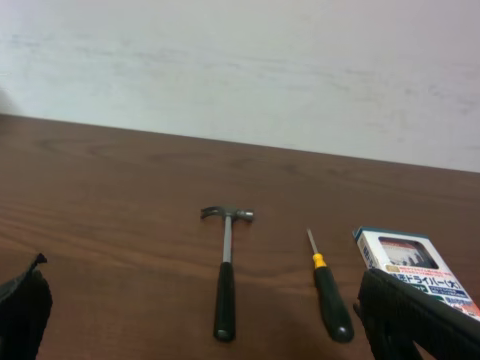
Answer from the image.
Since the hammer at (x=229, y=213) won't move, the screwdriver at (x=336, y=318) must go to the left in the image to meet it.
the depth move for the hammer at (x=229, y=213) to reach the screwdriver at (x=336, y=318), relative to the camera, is closer
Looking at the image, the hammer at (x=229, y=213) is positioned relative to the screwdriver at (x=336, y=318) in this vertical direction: up.
